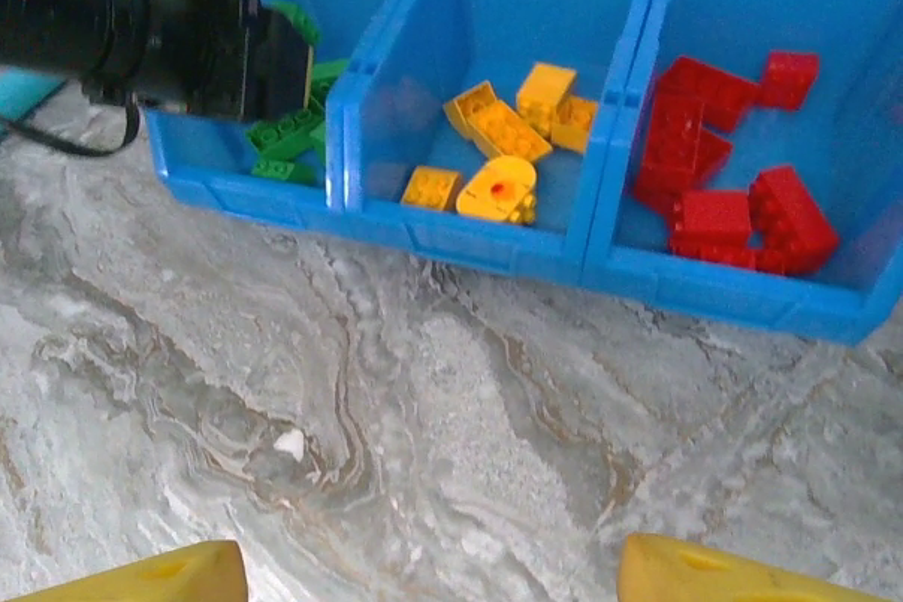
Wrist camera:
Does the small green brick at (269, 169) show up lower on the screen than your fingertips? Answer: No.
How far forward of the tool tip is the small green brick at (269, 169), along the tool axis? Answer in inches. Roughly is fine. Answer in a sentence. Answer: Looking down the gripper's axis, the fingertips are behind the small green brick at (269, 169) by 15 inches.
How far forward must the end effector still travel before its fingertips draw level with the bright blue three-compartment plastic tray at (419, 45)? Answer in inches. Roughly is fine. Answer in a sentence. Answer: The remaining forward travel before the fingers are even with the bright blue three-compartment plastic tray at (419, 45) is 15 inches.
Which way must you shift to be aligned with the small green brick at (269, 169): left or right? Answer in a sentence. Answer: Compared with the jaws, the small green brick at (269, 169) is off to the left.
